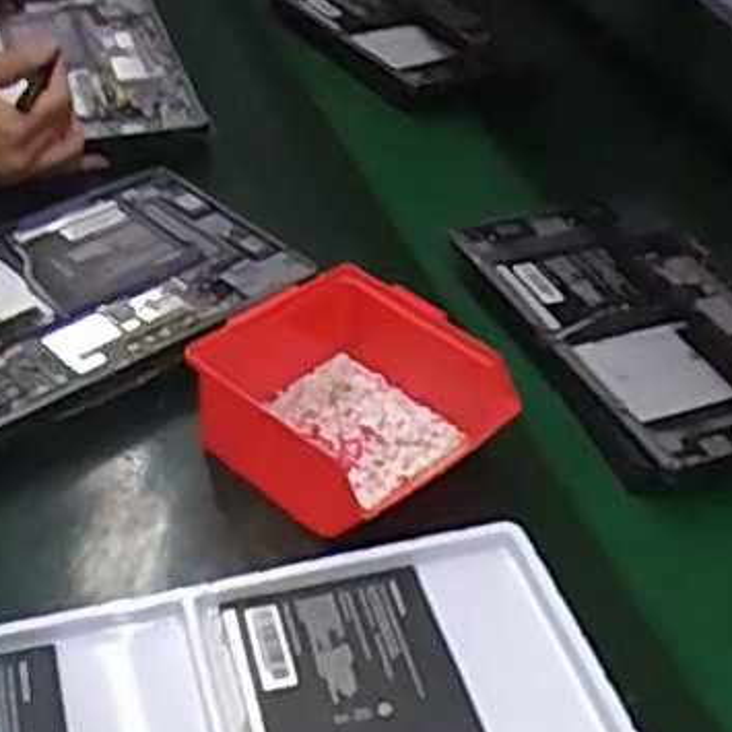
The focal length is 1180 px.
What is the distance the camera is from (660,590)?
567mm

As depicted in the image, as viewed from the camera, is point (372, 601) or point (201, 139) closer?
point (372, 601)

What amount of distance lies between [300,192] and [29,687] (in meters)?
0.499

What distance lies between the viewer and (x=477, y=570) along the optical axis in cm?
54.3

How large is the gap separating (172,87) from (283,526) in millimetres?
446

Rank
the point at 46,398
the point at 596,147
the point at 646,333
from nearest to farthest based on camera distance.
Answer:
the point at 46,398
the point at 646,333
the point at 596,147

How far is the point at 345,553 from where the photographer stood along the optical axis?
1.774ft

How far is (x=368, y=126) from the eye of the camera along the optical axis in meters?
1.026

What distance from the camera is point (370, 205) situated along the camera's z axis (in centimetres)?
85.9

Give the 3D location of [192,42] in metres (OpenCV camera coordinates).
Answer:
(-0.161, -0.301, 1.092)

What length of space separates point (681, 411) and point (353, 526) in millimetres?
218

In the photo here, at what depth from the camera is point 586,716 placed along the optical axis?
48.3 centimetres

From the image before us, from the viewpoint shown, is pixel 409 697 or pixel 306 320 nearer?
pixel 409 697

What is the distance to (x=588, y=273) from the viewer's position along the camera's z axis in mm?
758

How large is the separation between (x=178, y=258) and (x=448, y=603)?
0.309m

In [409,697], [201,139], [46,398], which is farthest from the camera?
[201,139]

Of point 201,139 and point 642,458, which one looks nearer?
point 642,458

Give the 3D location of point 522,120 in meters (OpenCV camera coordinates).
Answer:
(0.140, -0.219, 1.046)

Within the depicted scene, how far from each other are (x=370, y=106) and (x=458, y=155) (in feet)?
0.382

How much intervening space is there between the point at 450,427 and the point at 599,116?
45.0 centimetres

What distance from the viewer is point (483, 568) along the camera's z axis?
0.544 metres

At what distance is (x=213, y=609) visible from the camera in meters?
0.521

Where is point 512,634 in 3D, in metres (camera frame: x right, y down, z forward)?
(0.064, 0.116, 0.515)
